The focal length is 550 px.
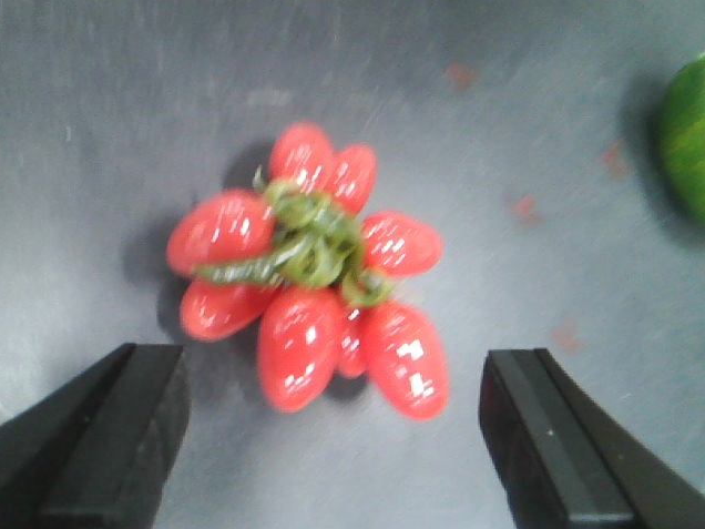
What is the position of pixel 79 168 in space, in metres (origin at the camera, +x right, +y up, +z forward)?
(-0.084, 0.030, 0.166)

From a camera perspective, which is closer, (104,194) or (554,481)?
(554,481)

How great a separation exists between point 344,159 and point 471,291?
77 mm

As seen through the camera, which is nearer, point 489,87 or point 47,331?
point 47,331

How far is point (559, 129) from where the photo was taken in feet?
0.79

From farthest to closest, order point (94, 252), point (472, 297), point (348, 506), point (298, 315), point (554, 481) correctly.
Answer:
point (472, 297), point (348, 506), point (94, 252), point (298, 315), point (554, 481)

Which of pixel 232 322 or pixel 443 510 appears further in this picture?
pixel 443 510

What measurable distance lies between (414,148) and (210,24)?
0.286ft

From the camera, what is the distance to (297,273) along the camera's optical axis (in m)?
0.14

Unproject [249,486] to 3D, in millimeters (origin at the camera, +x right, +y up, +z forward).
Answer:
(-32, -69, 173)

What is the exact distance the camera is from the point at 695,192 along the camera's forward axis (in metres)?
0.23

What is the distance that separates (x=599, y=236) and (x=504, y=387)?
0.554 ft

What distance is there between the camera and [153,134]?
175 mm

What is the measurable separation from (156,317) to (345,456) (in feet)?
0.25

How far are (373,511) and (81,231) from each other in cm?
13.0

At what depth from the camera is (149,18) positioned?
18.0cm

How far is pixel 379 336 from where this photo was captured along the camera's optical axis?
6.26 inches

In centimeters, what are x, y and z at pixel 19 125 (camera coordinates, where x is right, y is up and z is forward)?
(-10.0, 4.2, 16.1)

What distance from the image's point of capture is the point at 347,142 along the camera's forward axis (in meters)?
0.20

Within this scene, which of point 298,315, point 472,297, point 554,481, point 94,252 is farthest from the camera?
point 472,297

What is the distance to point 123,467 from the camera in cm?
7.5

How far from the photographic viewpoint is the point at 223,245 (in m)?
0.14
